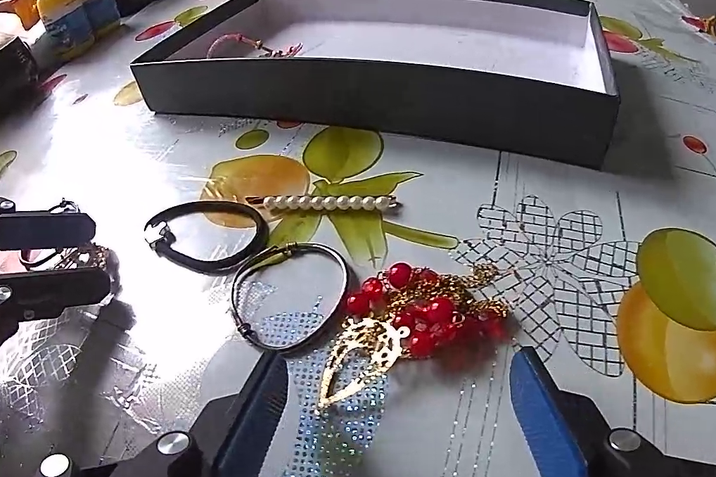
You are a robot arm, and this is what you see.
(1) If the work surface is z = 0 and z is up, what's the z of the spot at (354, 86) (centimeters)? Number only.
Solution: 2.6
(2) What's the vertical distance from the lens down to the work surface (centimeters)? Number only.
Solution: 12.8
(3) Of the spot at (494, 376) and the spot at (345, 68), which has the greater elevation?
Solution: spot at (345, 68)
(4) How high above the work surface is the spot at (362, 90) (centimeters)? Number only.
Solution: 2.4
